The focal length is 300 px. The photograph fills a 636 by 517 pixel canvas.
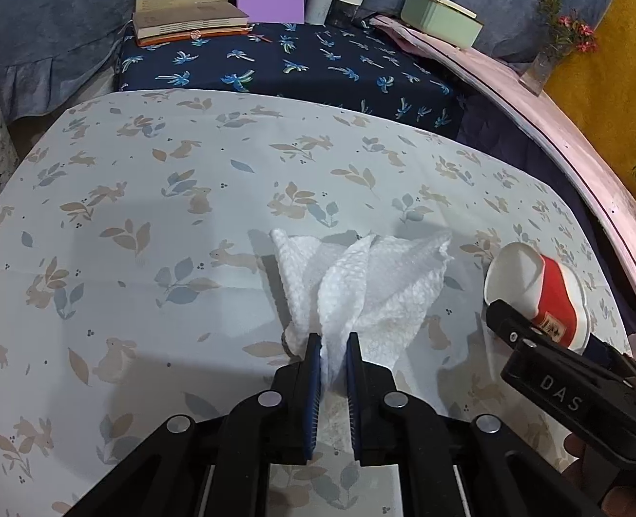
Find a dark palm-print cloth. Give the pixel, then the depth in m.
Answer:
(284, 64), 0.380 m

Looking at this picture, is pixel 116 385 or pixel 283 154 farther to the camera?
pixel 283 154

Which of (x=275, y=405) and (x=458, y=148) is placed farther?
(x=458, y=148)

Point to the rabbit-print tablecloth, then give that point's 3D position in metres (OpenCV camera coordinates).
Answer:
[137, 219], at (-0.109, -0.023, 0.156)

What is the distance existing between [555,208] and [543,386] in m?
0.34

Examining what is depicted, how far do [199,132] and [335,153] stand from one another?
0.11 m

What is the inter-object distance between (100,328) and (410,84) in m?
0.59

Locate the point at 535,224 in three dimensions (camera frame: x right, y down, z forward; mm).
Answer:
(232, -38, 258)

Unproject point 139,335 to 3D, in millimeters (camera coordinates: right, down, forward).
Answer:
(-85, 36, 121)

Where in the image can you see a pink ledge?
(566, 130)

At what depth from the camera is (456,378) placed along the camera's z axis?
146mm

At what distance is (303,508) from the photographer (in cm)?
9.4

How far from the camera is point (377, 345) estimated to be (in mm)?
126

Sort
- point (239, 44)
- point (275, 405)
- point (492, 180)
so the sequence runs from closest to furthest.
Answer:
point (275, 405), point (492, 180), point (239, 44)

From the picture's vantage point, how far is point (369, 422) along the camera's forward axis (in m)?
0.07

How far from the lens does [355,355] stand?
0.10 m

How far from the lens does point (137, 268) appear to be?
0.14m

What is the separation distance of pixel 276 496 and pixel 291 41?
60.1 centimetres

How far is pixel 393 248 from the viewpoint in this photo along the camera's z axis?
15.9 centimetres

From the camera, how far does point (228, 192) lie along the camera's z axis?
182 millimetres
